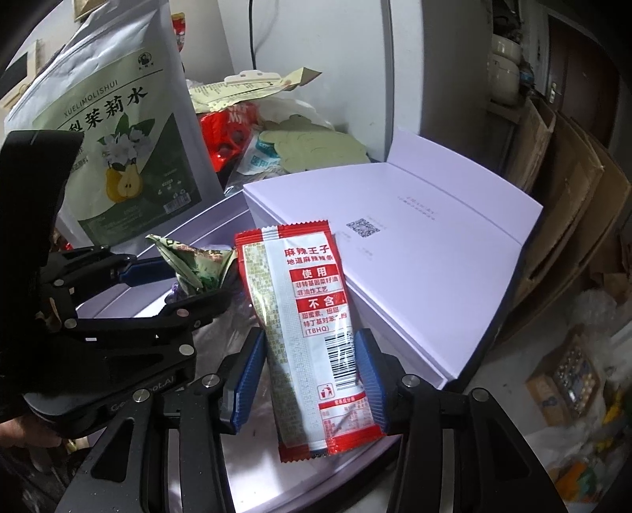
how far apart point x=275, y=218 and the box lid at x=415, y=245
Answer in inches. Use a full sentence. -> Point x=275, y=218 and the box lid at x=415, y=245 are 4.2 in apart.
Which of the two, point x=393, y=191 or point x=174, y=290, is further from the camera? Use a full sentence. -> Of point x=393, y=191 and point x=174, y=290, the more remote from the camera is point x=393, y=191.
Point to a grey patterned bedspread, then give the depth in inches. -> There isn't a grey patterned bedspread in this view.
